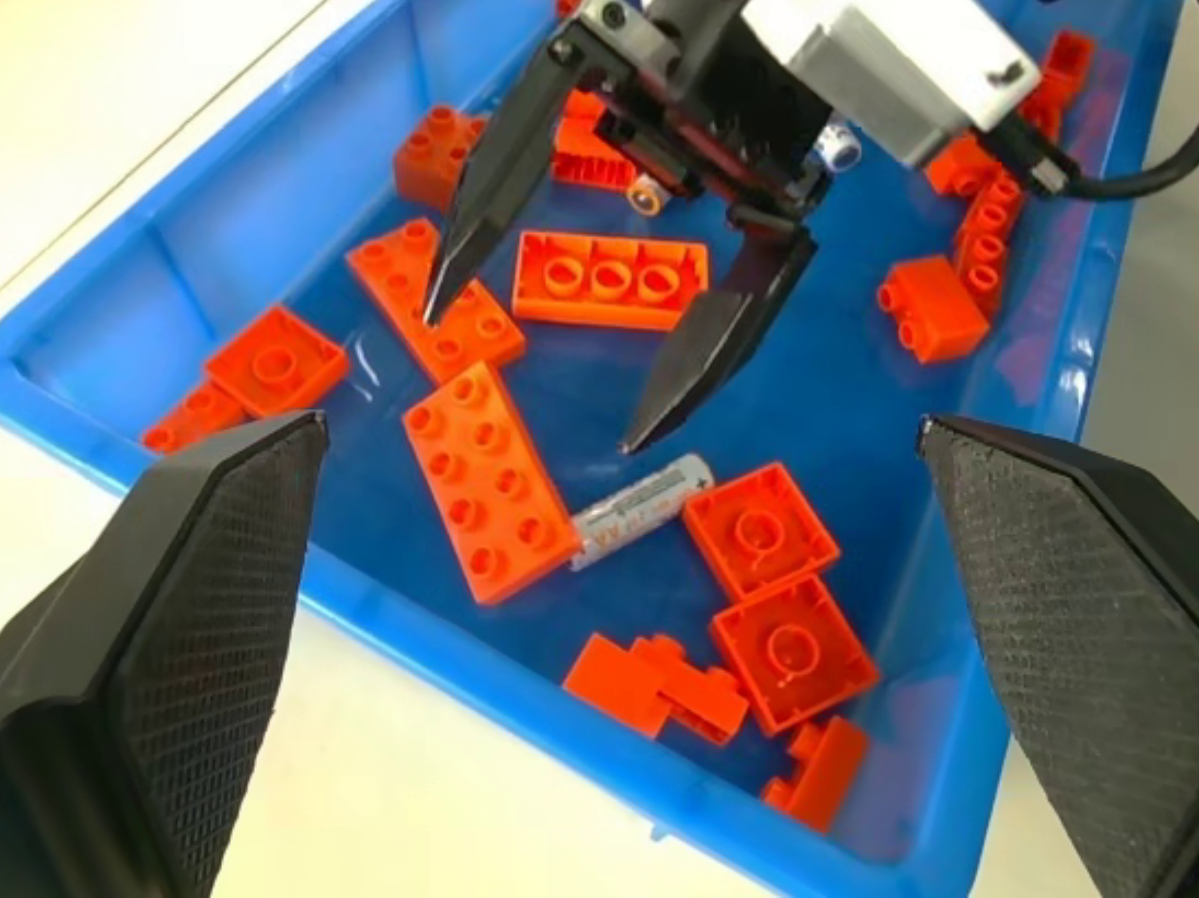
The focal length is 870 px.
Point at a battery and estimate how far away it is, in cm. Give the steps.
Position in the image: (638, 507)
Edges: (577, 543), (710, 471)
Span in the image = √((710 − 577)² + (543 − 471)²) = 151 px
Real span ≈ 4.0 cm
Distance = focal length × real span / span in the image = 870 × 4.0 / 151 = 23.0 cm
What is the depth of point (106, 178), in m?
0.305
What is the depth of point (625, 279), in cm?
26.7
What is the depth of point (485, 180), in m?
0.200
